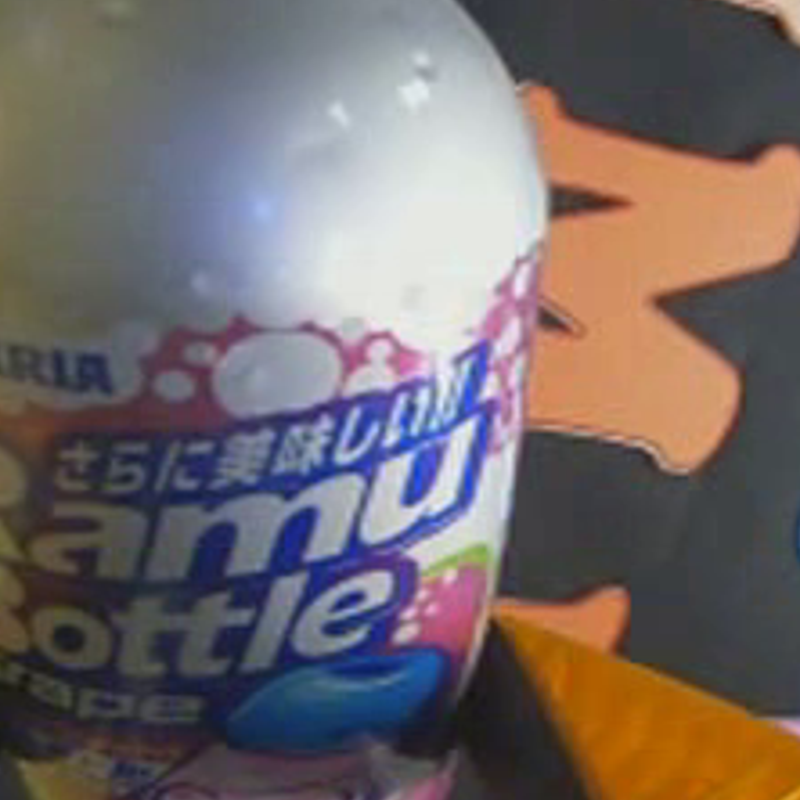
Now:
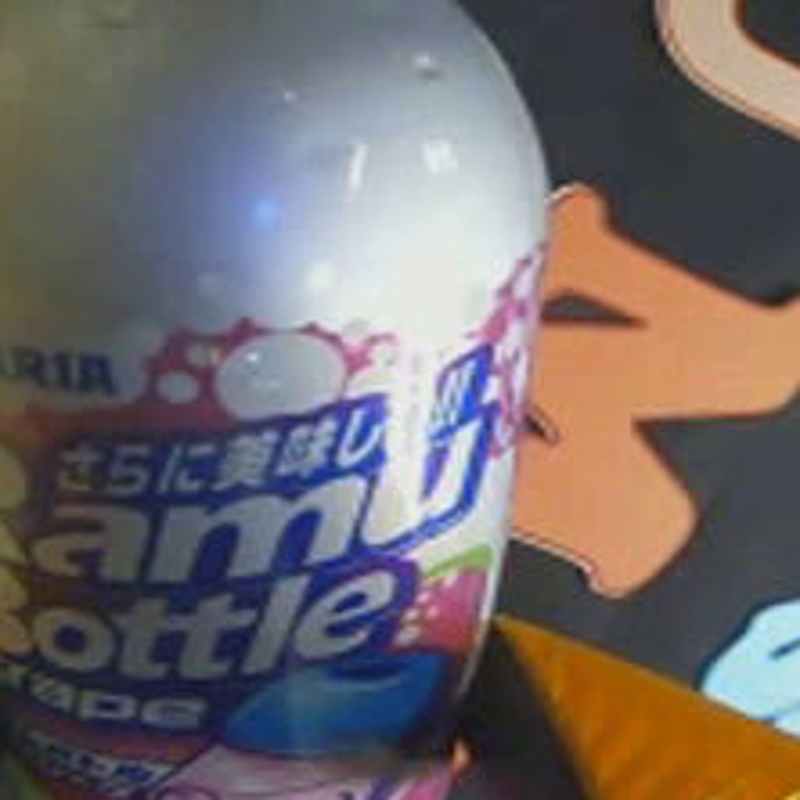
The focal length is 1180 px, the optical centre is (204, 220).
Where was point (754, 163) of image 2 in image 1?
[686, 28]
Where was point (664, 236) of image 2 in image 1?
[622, 113]
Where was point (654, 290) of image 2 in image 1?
[629, 167]
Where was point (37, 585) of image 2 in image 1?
on the gripper
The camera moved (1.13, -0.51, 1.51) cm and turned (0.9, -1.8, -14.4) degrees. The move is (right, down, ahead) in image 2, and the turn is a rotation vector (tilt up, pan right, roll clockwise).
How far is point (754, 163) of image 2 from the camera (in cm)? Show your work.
In image 1: (686, 28)
Lens distortion: too large to triangulate
Depth by eye ≈ 74.3 cm
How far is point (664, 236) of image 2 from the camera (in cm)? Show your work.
In image 1: (622, 113)
Lens distortion: too large to triangulate
Depth by eye ≈ 75.7 cm
